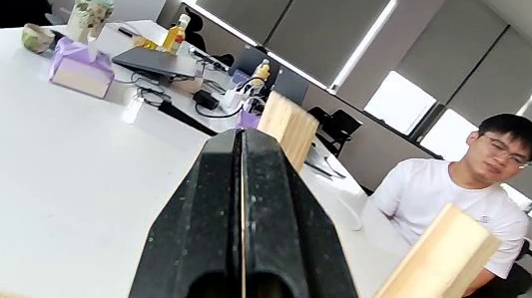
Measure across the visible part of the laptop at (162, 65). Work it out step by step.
Real size: about 24.0 cm
Edges: (115, 55), (195, 72)
Apparent size = sqrt((195 - 115)^2 + (72 - 55)^2) = 82 px
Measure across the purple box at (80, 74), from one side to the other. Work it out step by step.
Real size: about 8.6 cm
Edges: (75, 90), (89, 48)
Apparent size = sqrt((89 - 75)^2 + (90 - 48)^2) = 44 px
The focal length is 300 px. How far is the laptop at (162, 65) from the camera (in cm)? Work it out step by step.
Depth = focal length * real size / apparent size = 300 * 24.0 / 82 = 87.8 cm
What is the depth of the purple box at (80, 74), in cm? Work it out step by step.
Depth = focal length * real size / apparent size = 300 * 8.6 / 44 = 58.6 cm
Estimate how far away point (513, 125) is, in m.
0.957
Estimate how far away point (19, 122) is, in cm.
40.7
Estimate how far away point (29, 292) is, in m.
0.237
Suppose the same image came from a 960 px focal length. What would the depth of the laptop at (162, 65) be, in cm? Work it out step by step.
Depth = focal length * real size / apparent size = 960 * 24.0 / 82 = 281.0 cm
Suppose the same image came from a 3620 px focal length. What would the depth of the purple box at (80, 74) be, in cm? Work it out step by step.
Depth = focal length * real size / apparent size = 3620 * 8.6 / 44 = 707.5 cm
